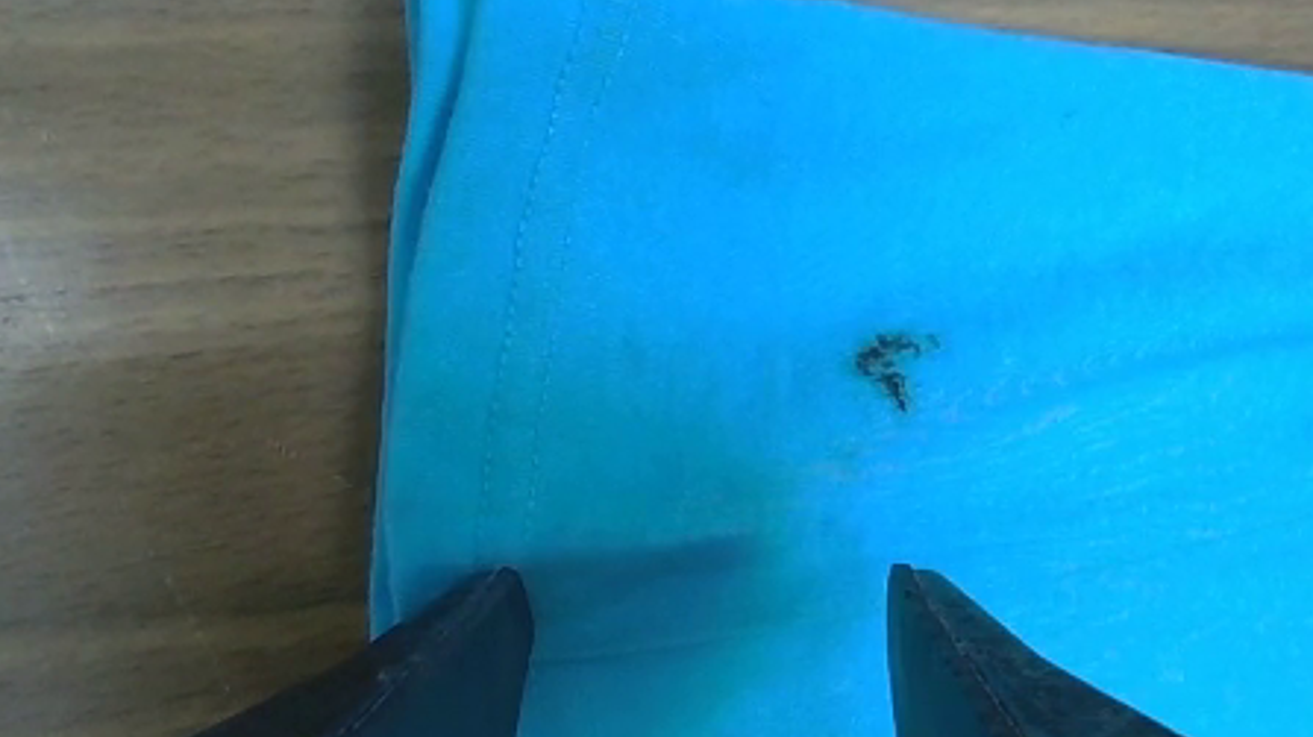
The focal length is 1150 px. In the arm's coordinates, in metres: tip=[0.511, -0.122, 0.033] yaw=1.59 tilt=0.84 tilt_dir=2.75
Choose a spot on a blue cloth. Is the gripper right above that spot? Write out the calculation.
Blue cloth: pixel (1258, 380)
Going straight down, the gripper lands at: (675, 571)
Gap right in the image ≈ 0.103 m
Gap up in the image ≈ 0.024 m
Image right, in the arm's axes = (cos(yaw), sin(yaw)) = (cos(1.59), sin(1.59)) = (-0.019, 1.000)
Image up, in the arm's axes = (-sin(yaw), cos(yaw)) = (-1.000, -0.019)
Move = gap right * image right + gap up * image up = 0.103 * (-0.019, 1.000) + 0.024 * (-1.000, -0.019) = (-0.026, 0.103) m
Goal = tip + move = (0.511, -0.122) + (-0.026, 0.103) = (0.485, -0.019) m
Length of the move = sqrt((-0.026)^2 + 0.103^2) = 0.106 m
Lined up (within 0.02 m)? 0.106 >= 0.02, so no
